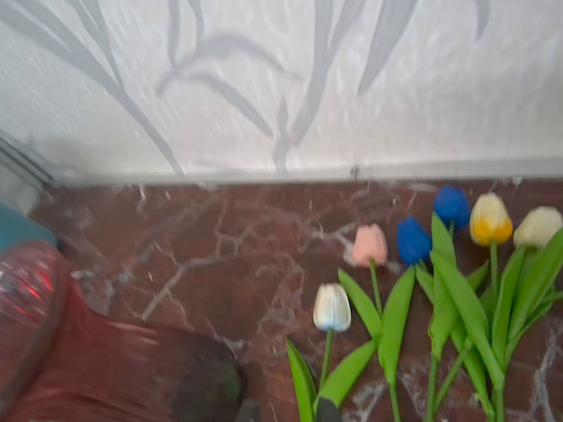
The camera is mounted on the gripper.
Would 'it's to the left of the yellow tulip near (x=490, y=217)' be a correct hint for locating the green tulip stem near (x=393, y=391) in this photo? Yes.
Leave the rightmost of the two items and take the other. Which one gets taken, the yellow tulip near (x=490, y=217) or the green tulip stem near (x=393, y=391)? The green tulip stem.
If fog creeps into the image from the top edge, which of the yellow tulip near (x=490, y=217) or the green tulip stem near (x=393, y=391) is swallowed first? The yellow tulip.
